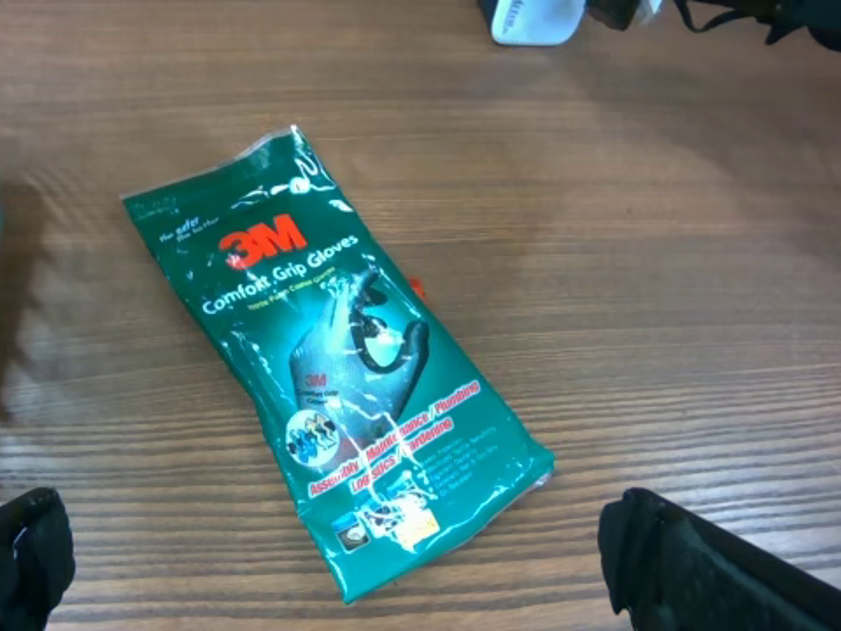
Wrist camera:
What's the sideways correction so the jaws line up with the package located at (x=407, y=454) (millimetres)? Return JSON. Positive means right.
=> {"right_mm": 35}
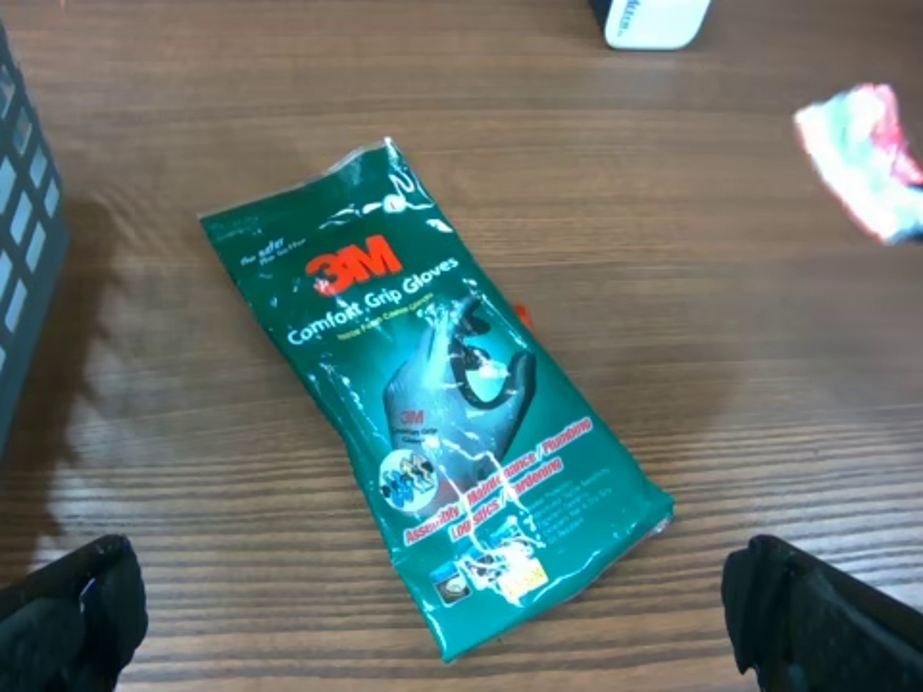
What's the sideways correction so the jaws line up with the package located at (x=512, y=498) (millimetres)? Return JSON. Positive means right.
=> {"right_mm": 35}
